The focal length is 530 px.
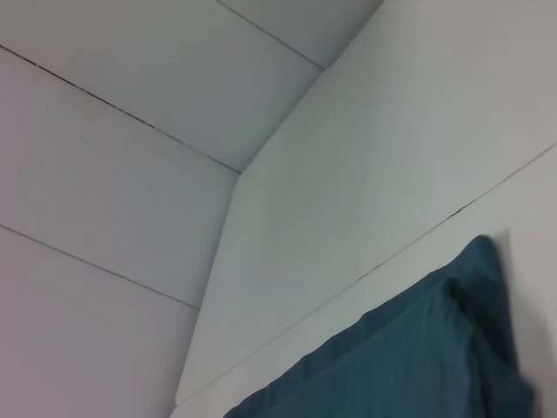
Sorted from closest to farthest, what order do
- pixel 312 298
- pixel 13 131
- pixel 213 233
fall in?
pixel 312 298 < pixel 13 131 < pixel 213 233

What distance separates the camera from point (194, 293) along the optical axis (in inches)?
44.91

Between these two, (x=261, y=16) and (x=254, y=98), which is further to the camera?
(x=254, y=98)

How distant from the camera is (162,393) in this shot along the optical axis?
1014mm

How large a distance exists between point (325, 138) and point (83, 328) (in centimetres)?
57.0

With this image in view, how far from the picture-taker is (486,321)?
37.0cm

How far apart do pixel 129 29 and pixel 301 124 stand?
0.382 metres

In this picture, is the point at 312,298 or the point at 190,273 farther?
the point at 190,273

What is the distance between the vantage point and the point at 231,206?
1.288 meters

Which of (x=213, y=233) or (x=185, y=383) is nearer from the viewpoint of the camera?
(x=185, y=383)

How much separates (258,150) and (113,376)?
59.2 centimetres

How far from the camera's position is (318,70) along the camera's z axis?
1.079 m

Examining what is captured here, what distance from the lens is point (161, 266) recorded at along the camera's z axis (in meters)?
1.125

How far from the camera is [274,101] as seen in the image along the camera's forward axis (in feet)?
3.767

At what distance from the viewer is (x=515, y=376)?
32.8 cm

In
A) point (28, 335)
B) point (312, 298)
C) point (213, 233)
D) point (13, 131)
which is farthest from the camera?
point (213, 233)

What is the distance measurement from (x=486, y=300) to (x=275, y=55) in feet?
2.598

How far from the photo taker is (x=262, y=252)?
91.0 cm

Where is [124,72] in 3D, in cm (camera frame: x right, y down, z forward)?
(-33.5, -29.2, 111.5)

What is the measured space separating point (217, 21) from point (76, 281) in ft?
1.857

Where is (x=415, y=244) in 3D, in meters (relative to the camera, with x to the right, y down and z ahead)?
(0.124, 0.030, 0.494)

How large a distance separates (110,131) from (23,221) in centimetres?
28.4

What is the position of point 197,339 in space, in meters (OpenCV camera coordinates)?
(-0.165, 0.246, 1.021)
